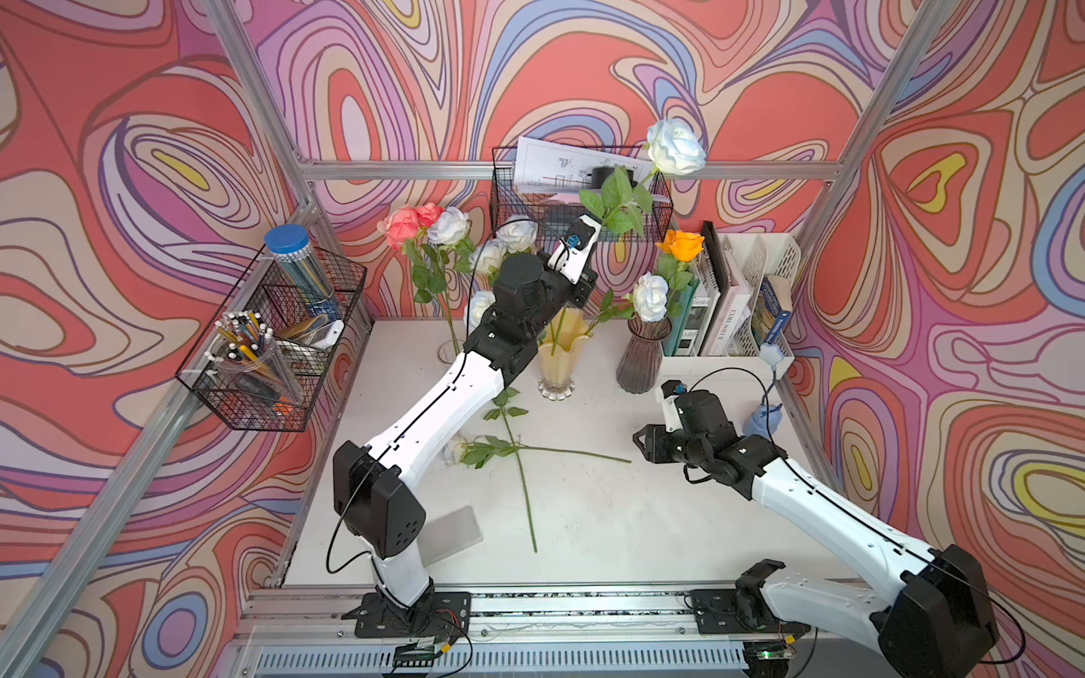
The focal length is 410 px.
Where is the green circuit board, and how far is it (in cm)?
(412, 654), 73.4 cm
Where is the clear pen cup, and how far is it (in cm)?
(246, 355), 58.8 cm
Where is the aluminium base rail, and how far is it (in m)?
(512, 632), 0.732 m
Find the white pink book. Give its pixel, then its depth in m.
(738, 301), 0.924 m
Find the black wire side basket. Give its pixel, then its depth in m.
(261, 364), 0.627 m
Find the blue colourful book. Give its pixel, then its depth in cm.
(771, 314), 101.7 cm
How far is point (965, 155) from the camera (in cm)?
65.9
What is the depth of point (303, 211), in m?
0.932
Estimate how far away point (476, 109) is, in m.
0.843
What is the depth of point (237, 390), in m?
0.655
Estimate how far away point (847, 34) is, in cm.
74.5
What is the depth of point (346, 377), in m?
1.147
